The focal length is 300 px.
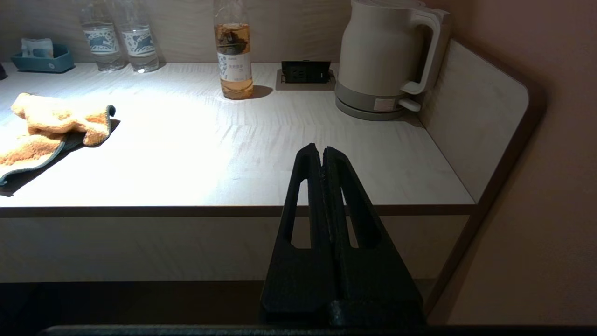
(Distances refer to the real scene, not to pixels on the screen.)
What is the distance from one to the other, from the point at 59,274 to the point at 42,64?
538 millimetres

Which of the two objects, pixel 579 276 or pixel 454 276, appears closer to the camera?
pixel 579 276

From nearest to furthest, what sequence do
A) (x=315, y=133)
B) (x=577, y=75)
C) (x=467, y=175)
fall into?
1. (x=577, y=75)
2. (x=467, y=175)
3. (x=315, y=133)

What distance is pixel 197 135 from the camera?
1.662ft

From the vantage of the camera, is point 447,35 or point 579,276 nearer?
point 579,276

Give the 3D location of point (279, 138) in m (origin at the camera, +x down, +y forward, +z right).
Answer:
(-0.050, 0.503, -0.035)

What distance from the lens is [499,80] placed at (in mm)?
346

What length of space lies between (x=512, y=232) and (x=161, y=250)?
17.97 inches

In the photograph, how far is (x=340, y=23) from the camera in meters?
0.73

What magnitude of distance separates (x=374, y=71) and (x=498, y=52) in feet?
0.59

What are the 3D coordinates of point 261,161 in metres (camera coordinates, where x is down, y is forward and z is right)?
(-0.010, 0.453, -0.057)

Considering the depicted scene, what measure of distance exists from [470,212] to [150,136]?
1.653ft

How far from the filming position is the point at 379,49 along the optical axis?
48.3 cm

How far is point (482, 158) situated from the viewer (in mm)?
384

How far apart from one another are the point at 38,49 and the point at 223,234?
0.71 metres

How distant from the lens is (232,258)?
435 mm

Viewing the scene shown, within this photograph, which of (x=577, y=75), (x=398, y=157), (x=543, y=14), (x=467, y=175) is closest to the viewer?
(x=577, y=75)

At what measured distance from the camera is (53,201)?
37.6 centimetres

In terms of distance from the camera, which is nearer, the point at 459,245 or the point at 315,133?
the point at 459,245

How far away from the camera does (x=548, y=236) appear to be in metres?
0.32

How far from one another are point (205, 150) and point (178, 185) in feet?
0.28

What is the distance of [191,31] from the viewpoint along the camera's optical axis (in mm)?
739

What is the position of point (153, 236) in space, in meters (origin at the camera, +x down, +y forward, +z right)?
(0.090, 0.402, -0.195)
